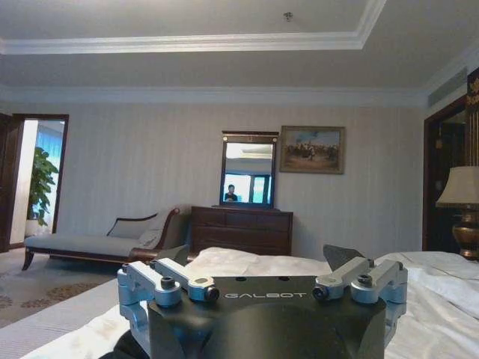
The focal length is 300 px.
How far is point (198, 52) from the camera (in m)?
3.038
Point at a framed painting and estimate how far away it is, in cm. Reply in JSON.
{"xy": [313, 149], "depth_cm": 371.7}
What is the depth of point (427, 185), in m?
3.358
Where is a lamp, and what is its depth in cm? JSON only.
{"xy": [461, 191], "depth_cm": 221.2}
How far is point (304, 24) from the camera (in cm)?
267.1
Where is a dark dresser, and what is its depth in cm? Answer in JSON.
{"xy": [255, 231], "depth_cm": 324.4}
